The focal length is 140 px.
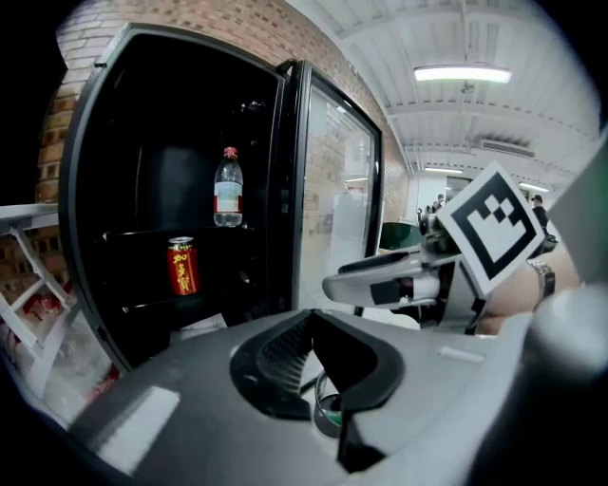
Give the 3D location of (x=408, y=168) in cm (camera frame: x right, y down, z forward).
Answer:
(312.1, -225.4, 360.5)

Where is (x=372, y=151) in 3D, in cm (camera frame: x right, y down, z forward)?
(22.8, -31.5, 42.8)

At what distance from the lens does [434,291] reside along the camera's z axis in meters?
0.085

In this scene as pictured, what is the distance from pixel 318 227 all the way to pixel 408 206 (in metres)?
4.929

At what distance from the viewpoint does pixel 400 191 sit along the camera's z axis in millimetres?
3056

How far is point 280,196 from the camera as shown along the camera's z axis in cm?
25.5

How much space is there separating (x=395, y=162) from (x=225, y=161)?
329.1 centimetres

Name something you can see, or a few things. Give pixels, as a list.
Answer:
- red-brown brick wall [104, 24]

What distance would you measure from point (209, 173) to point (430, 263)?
1.951 feet

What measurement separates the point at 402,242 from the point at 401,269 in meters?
2.162

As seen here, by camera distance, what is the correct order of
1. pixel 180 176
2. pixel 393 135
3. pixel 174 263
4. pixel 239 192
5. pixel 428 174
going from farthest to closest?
pixel 428 174, pixel 393 135, pixel 180 176, pixel 239 192, pixel 174 263

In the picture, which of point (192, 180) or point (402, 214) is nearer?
point (192, 180)

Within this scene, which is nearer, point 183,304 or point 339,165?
point 339,165

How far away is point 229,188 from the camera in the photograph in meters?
0.269

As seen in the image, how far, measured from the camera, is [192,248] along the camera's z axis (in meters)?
0.247

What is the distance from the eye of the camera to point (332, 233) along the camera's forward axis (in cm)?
37.2

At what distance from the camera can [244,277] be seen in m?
0.357

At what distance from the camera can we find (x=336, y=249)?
0.399m
